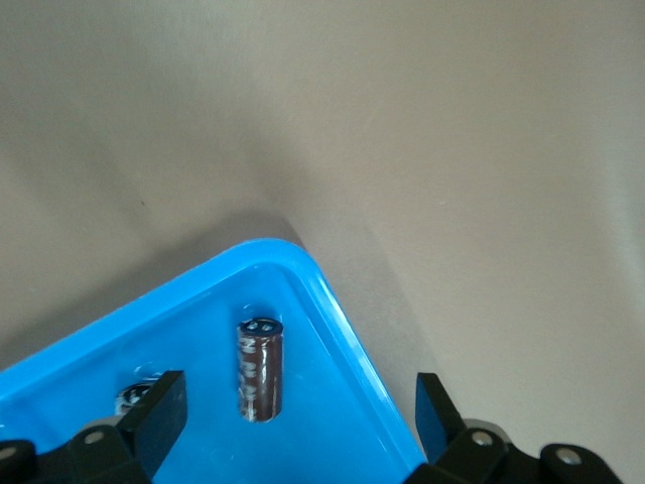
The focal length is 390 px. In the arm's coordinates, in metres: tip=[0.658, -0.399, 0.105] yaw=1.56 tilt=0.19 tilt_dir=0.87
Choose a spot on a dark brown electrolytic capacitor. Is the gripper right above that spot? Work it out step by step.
Dark brown electrolytic capacitor: at (260, 333)
Where the gripper would land: (288, 307)
Offset right in the image ≈ -0.019 m
Offset up in the image ≈ -0.008 m
Image right, in the arm's axes = (cos(yaw), sin(yaw)) = (cos(1.56), sin(1.56)) = (0.011, 1.000)
Image up, in the arm's axes = (-sin(yaw), cos(yaw)) = (-1.000, 0.011)
Move = offset right * image right + offset up * image up = -0.019 * (0.011, 1.000) + (-0.008) * (-1.000, 0.011) = (0.008, -0.019) m
New position = tip + move = (0.658, -0.399) + (0.008, -0.019) = (0.666, -0.418) m
Distance to move = sqrt(0.008^2 + (-0.019)^2) = 0.021 m
Lined up (within 0.02 m)? 0.021 >= 0.02, so no
